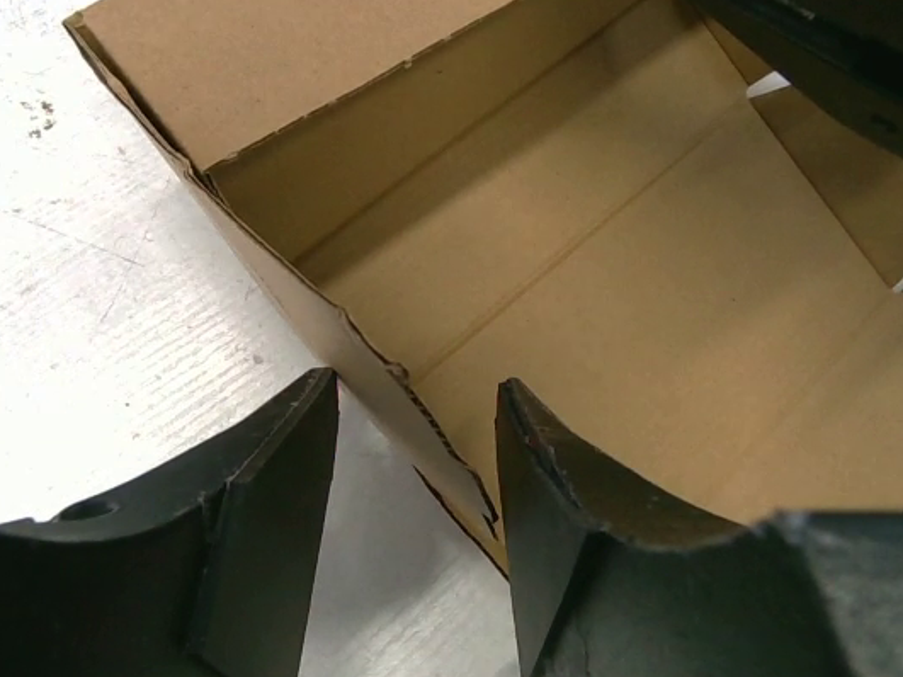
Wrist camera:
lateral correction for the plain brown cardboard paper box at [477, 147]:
right
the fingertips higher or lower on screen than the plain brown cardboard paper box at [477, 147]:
lower
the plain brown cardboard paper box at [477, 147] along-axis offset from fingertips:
9.5cm
